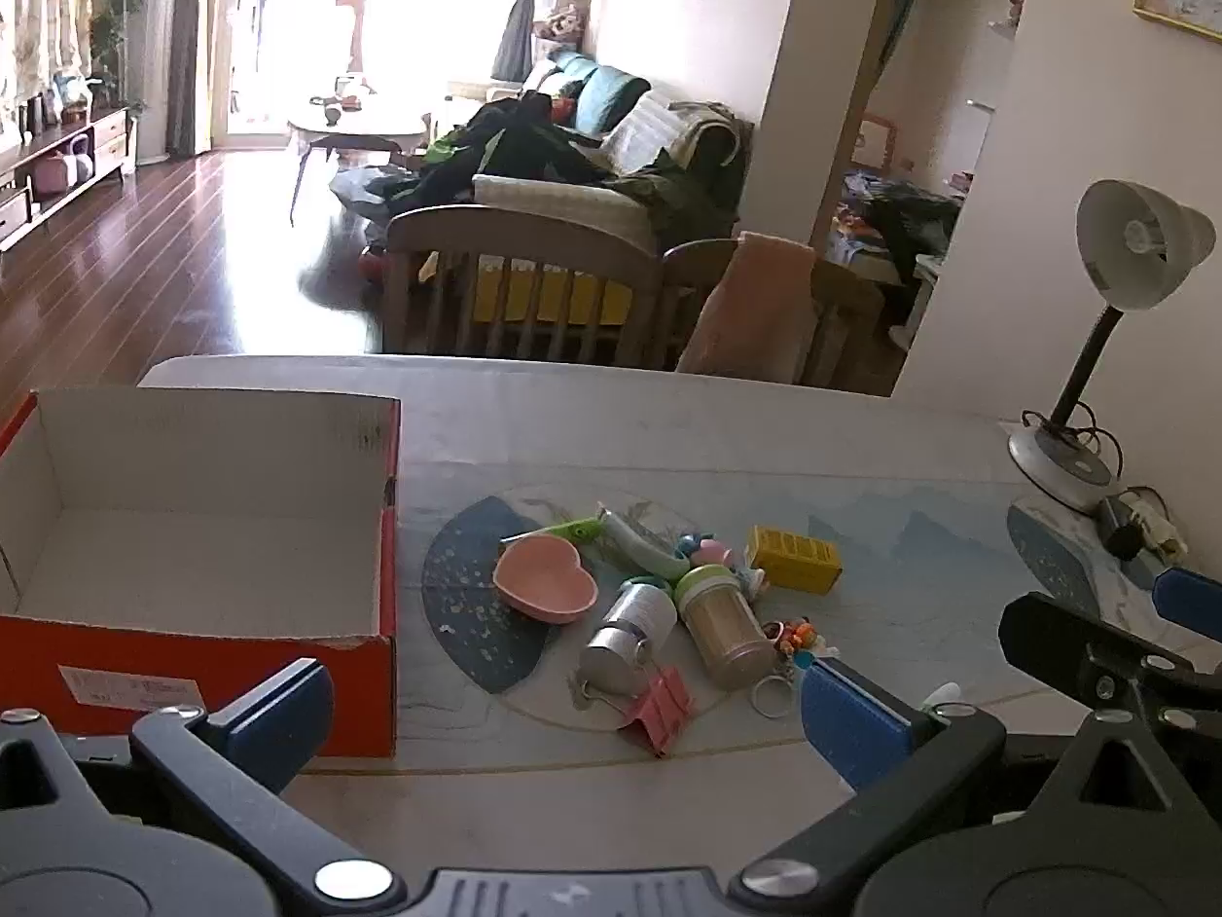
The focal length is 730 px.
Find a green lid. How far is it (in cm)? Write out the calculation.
Location: (704, 581)
Endpoints: (675, 596), (731, 570)
Apparent size = √((731 - 675)² + (596 - 570)²) = 62 px
True size ≈ 4.4 cm
Distance from the camera = focal length × true size / apparent size = 730 × 4.4 / 62 = 51.8 cm
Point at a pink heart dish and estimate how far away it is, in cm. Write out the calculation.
Location: (544, 580)
Endpoints: (500, 555), (595, 603)
Apparent size = √((595 - 500)² + (603 - 555)²) = 106 px
True size ≈ 7.5 cm
Distance from the camera = focal length × true size / apparent size = 730 × 7.5 / 106 = 51.7 cm
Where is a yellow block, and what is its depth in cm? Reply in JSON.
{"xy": [794, 559], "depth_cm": 56.2}
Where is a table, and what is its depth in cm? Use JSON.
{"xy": [868, 466], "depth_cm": 75.4}
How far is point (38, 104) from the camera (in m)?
2.61
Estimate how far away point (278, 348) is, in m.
2.30
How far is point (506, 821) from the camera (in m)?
0.38
